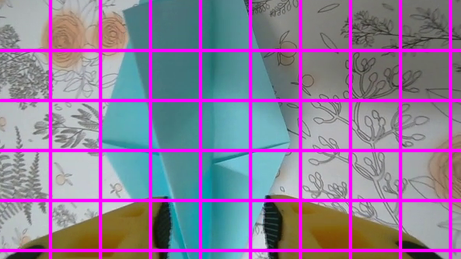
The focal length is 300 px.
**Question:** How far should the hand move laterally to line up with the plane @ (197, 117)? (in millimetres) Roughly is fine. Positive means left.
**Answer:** 10

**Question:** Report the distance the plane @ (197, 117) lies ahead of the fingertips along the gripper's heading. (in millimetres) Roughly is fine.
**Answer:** 75

